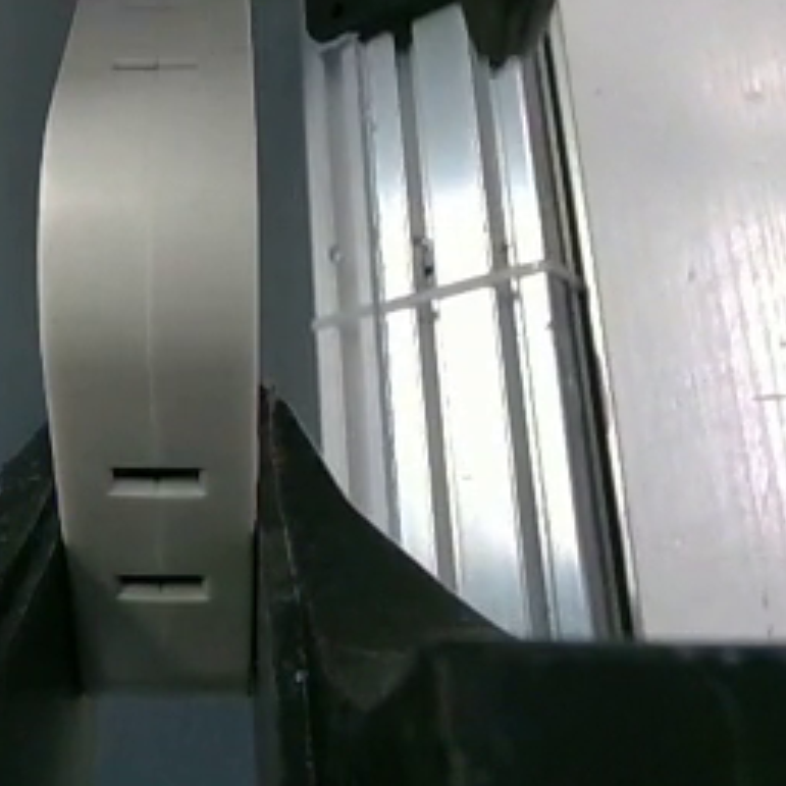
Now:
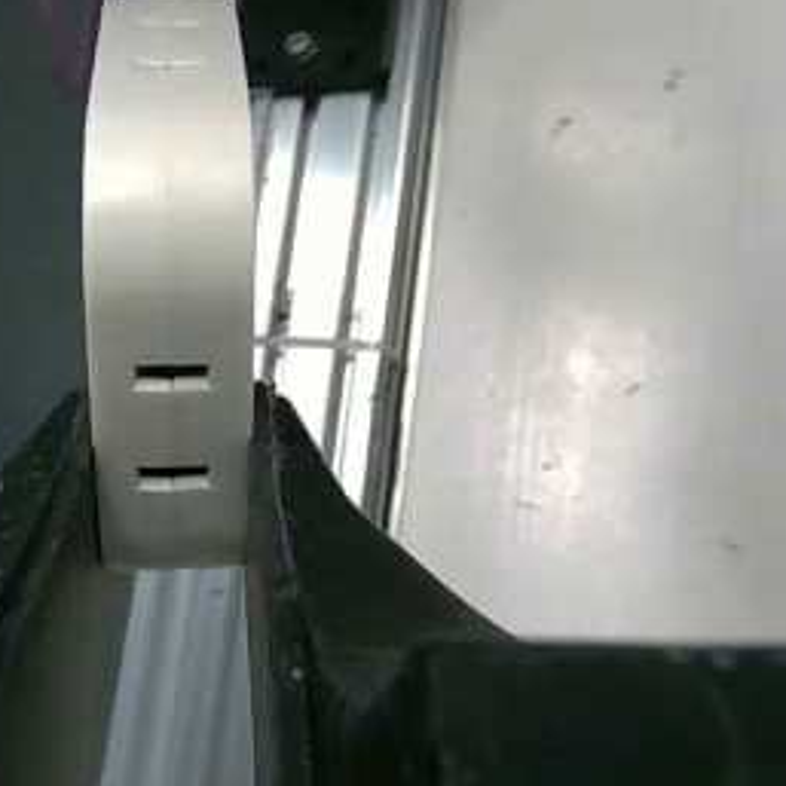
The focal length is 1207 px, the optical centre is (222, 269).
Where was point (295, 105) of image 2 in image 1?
[385, 41]
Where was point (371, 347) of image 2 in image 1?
[534, 270]
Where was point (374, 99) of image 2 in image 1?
[466, 7]
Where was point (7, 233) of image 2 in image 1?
hidden
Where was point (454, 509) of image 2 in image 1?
[681, 426]
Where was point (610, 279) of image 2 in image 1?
out of view
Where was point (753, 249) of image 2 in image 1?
out of view
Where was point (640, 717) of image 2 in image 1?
on the gripper
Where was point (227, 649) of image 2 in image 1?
on the gripper
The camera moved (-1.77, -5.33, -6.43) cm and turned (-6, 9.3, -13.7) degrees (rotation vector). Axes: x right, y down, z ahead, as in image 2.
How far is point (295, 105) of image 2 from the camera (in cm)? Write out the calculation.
In image 1: (385, 41)
Lens distortion: small
Corrected for the turn = (385, 41) rotated by (6, -9.3, 13.7) degrees = (256, -66)
Shift in y = -66 - 105 = -171 px
Pixels from centre = -66 - 269 = -335 px
Depth = (focal length * move down - pixels from centre * move ahead) / shift = (1207 * (-5.33) - (-335) * (-6.43)) / (-171) = (-6433.31 - 2154.05) / (-171) = -8587.36 / (-171) = 50.2 cm
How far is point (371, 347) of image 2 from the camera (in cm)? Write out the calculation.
In image 1: (534, 270)
Lens distortion: small
Corrected for the turn = (534, 270) rotated by (6, -9.3, 13.7) degrees = (340, 195)
Shift in y = 195 - 347 = -152 px
Pixels from centre = 195 - 269 = -74 px
Depth = (focal length * move down - pixels from centre * move ahead) / shift = (1207 * (-5.33) - (-74) * (-6.43)) / (-152) = (-6433.31 - 475.82) / (-152) = -6909.13 / (-152) = 45.5 cm
